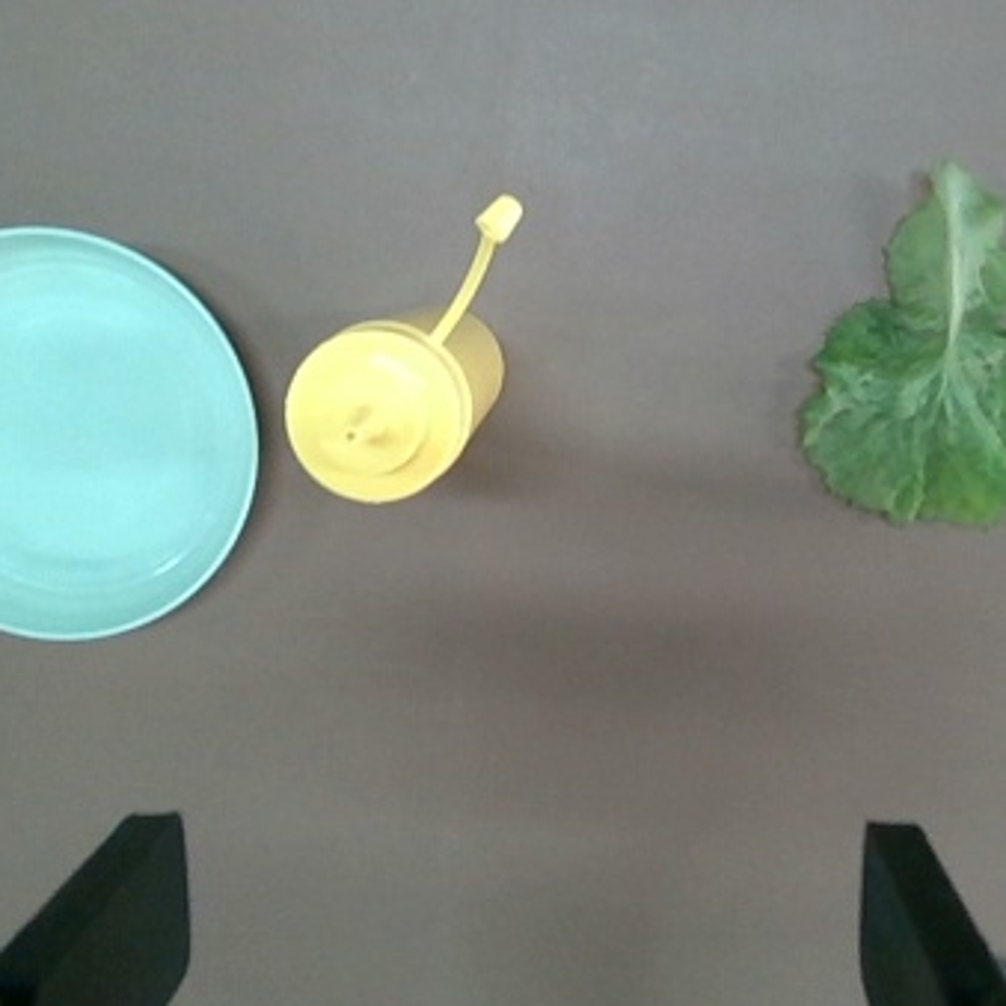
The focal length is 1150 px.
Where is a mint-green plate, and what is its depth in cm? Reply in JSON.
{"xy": [48, 411], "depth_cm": 55.8}
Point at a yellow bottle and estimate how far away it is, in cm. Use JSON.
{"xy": [384, 405], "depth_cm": 39.1}
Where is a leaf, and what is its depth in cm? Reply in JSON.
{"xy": [924, 405], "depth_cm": 55.0}
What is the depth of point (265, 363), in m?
0.56
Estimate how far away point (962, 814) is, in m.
0.60
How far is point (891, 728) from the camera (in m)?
0.59
